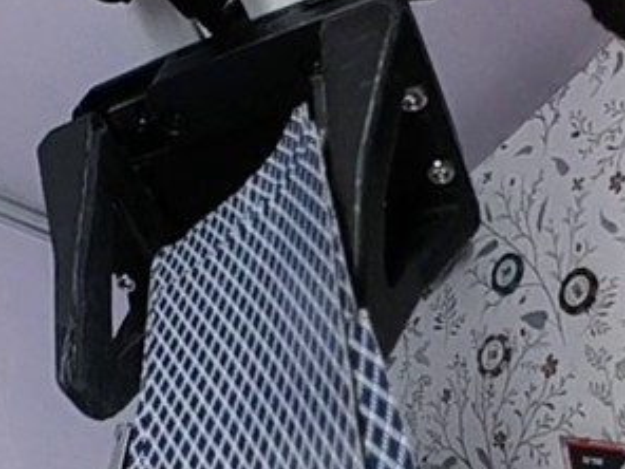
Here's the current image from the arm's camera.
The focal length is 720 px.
Question: Of point (581, 201) and point (235, 453), which sits deeper in the scene? Answer in JSON.
Answer: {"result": "point (581, 201)"}

Question: From the viewpoint of this shot, is point (11, 322) under 60 inches away? Answer in JSON.
Answer: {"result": true}

Question: Does the camera see point (520, 425) from a shorter distance than point (341, 465)? Answer in JSON.
Answer: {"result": false}

Question: Determine whether point (497, 315) is located at a distance greater than 10 inches from the camera. Answer in JSON.
Answer: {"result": true}

Question: the camera and point (174, 387) less than 3 inches apart? Answer in JSON.
Answer: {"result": false}

Question: So how far is point (341, 465) from point (11, 322) in inches? A rough figure will do. Answer in JSON.
Answer: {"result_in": 31}

Question: If you measured straight from point (520, 425) to point (235, 453) with a ruler, what would you get in inches? A rough figure will do. Answer in JSON.
Answer: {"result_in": 19}

